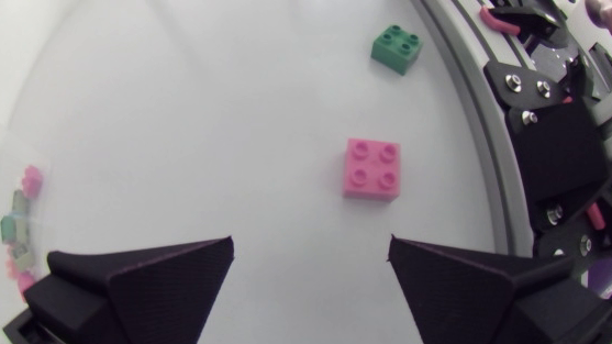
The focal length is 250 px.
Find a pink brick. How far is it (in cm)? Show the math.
Pixel: (373, 168)
Endpoints: (370, 198), (375, 141)
Size in pixels = √((375 - 370)² + (198 - 141)²) = 57 px
True size ≈ 3.3 cm
Depth = focal length × true size / size in pixels = 250 × 3.3 / 57 = 14.5 cm
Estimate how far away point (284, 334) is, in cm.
13.1
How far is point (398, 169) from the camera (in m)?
0.135
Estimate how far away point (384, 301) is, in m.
0.133
